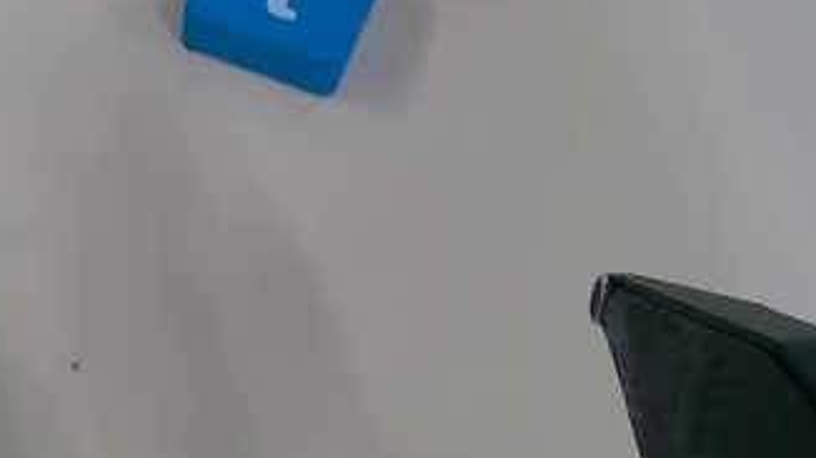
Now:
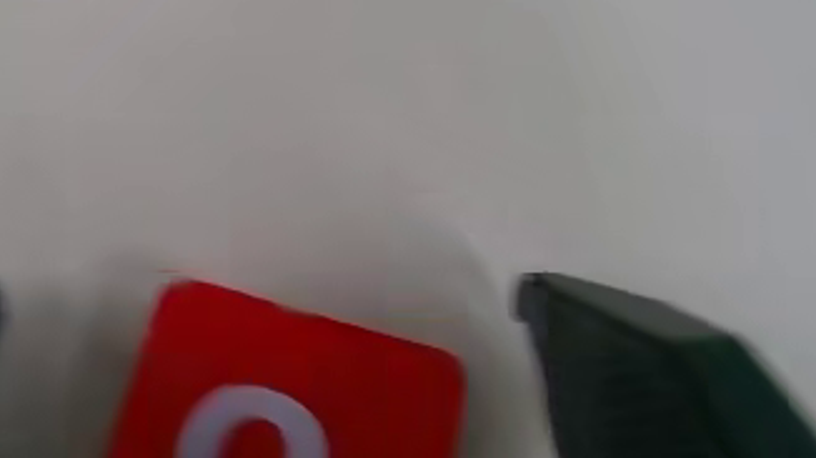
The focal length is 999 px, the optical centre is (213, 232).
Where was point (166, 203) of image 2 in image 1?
out of view
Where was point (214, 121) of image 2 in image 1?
out of view
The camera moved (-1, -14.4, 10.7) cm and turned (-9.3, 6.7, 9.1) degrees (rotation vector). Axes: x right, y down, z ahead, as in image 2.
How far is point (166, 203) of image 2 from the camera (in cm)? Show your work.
Match in image 1: out of view, so can't triangulate
Depth ≈ 11.4 cm
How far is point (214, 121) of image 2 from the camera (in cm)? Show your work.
Match in image 1: out of view, so can't triangulate
Depth ≈ 11.6 cm
